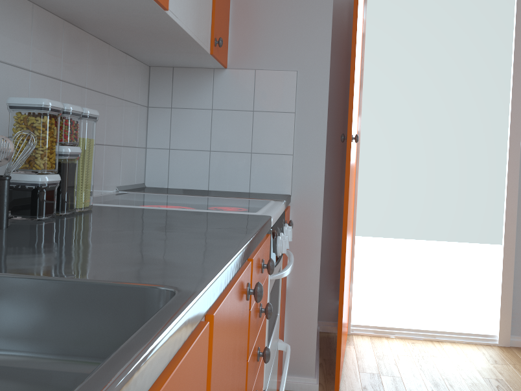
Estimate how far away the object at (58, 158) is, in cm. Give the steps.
Endpoints: (39, 97), (39, 219)
True size ≈ 29.0 cm
Size in the image = 219 − 97 = 122 px
Focal length ≈ 570 px
Depth = focal length × true size ÷ size in the image = 570 × 29.0 ÷ 122 = 135.5 cm
